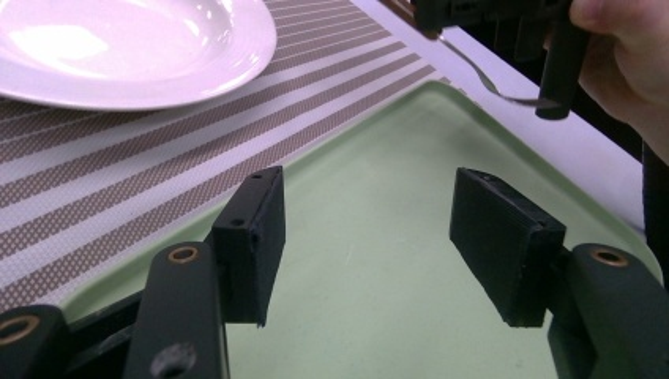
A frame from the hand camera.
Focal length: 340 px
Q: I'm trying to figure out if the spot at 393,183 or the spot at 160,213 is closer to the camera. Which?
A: spot at 160,213
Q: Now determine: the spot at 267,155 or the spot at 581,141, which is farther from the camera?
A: spot at 581,141
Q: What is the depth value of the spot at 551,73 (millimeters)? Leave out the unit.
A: 246
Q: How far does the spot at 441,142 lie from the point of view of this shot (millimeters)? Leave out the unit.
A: 306
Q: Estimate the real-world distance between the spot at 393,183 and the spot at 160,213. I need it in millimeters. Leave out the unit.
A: 152
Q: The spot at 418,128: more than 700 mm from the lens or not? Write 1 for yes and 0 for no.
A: 0
